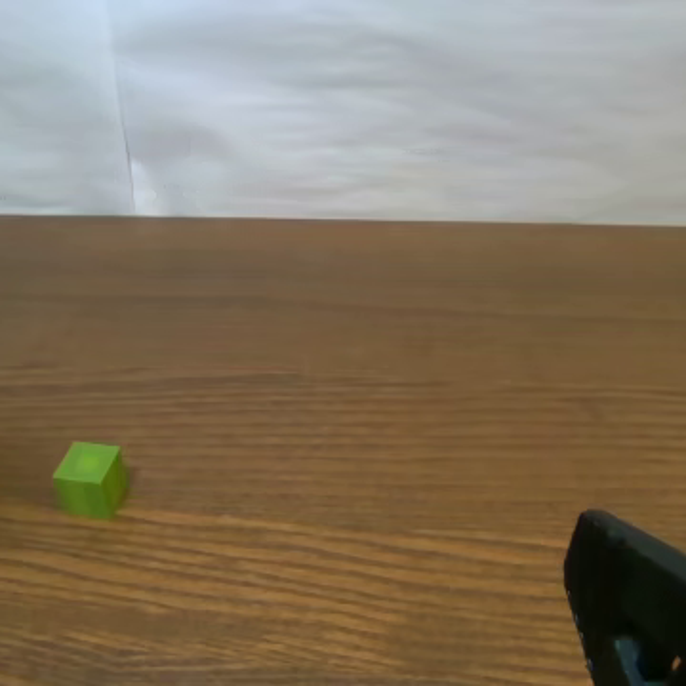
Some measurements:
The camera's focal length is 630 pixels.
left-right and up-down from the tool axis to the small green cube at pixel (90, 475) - 0.091 m left / 0.131 m down
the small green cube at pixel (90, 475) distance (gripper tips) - 0.235 m
